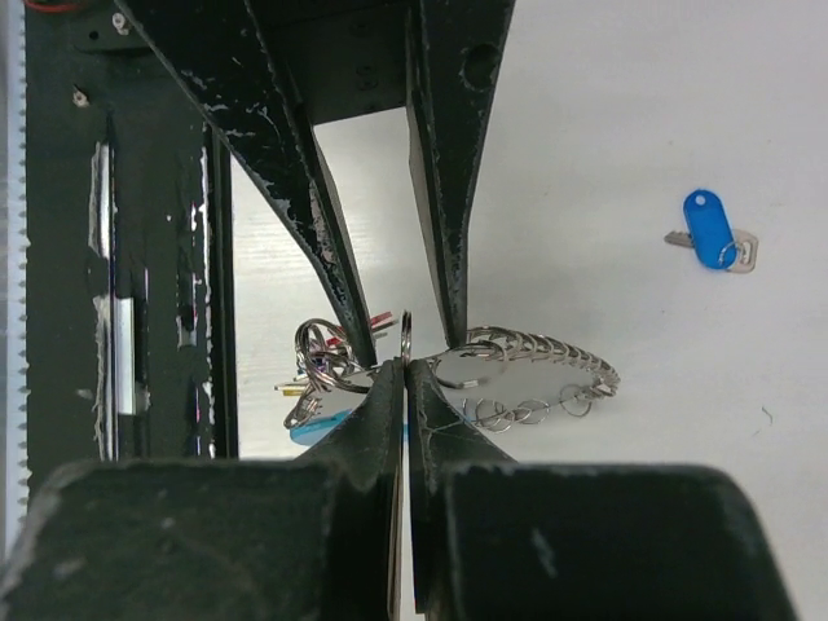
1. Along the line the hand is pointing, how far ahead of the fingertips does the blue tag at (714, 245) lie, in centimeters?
13.0 cm in the pointing direction.
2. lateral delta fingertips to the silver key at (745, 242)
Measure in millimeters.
Just about 197 mm to the right.
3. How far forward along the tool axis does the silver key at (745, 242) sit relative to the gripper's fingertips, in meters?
Still 0.135 m.
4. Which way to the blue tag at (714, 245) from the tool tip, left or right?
Pretty sure it's right.
